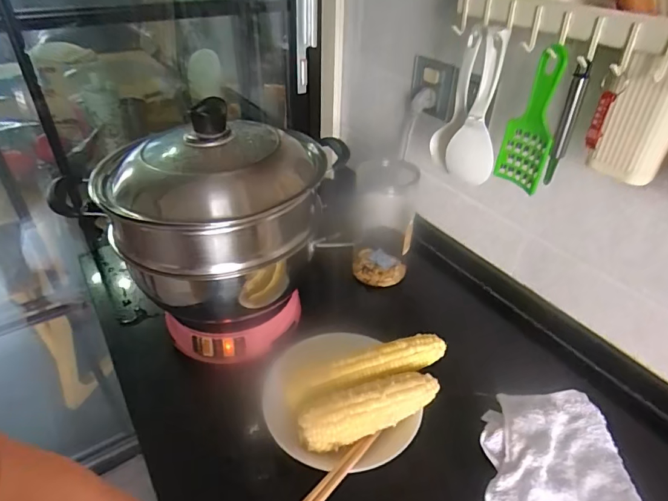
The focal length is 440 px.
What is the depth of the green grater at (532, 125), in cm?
51.9
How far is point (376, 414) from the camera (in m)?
0.50
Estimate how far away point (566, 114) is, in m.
0.48
